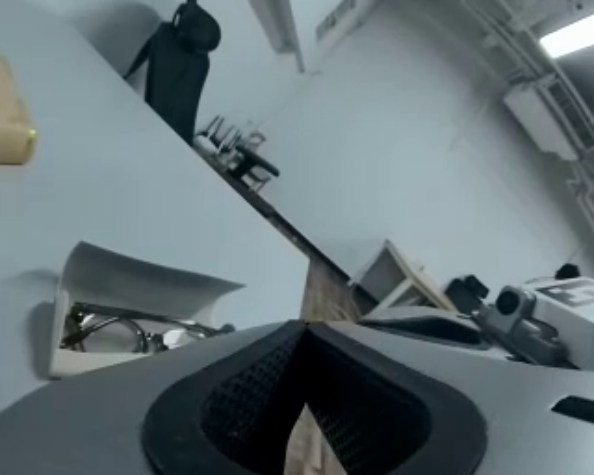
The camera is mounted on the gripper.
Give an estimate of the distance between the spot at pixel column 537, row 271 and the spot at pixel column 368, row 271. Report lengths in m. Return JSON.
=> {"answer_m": 2.46}
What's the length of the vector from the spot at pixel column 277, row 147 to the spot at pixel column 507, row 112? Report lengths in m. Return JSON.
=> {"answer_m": 2.81}
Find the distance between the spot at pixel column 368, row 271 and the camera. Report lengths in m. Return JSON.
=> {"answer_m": 3.41}
